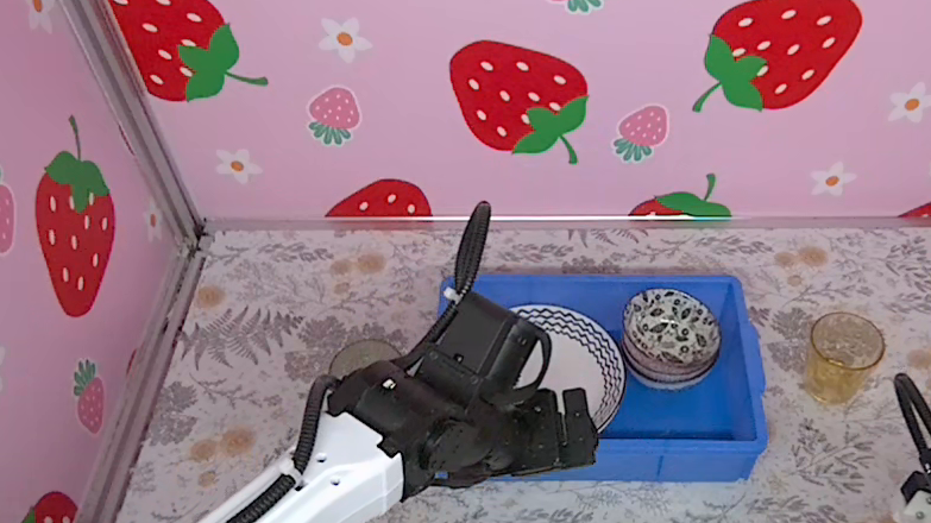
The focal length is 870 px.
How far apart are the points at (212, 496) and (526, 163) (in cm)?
58.1
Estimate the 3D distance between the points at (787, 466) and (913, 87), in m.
0.52
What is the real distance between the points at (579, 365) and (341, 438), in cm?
53.4
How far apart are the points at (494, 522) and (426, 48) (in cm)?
57.6
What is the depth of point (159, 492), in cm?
97.9
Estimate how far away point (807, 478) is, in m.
0.99
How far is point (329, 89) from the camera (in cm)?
111.2
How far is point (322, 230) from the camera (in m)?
1.25
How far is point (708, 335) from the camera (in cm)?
102.7
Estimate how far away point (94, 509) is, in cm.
101.4
